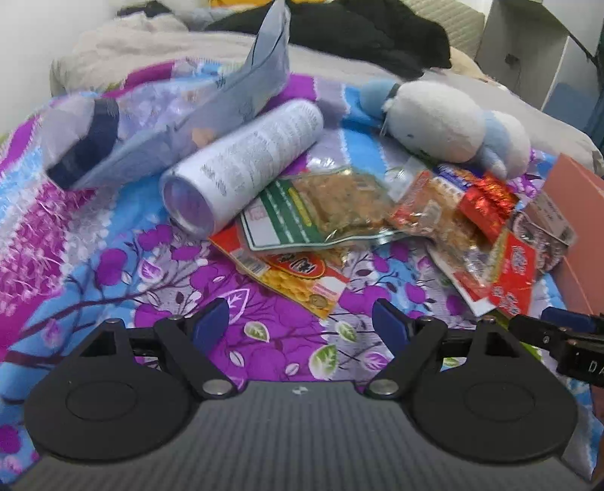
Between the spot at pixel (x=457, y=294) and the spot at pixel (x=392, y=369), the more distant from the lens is the spot at pixel (x=457, y=294).
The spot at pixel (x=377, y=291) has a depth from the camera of 19 centimetres.
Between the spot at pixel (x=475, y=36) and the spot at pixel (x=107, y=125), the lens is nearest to the spot at pixel (x=107, y=125).
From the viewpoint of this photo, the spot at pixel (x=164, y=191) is 19 centimetres away.
